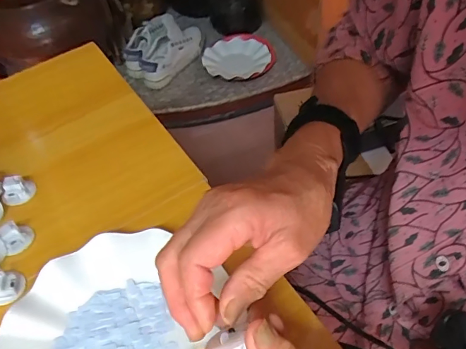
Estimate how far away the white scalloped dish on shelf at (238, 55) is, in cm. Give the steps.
Edge pixels: (203, 66), (273, 50)
True size ≈ 20.1 cm
Size in pixels = √((273 - 203)² + (66 - 50)²) = 72 px
Focal length ≈ 430 px
Distance from the camera = focal length · true size / size in pixels = 430 · 20.1 / 72 = 120.0 cm
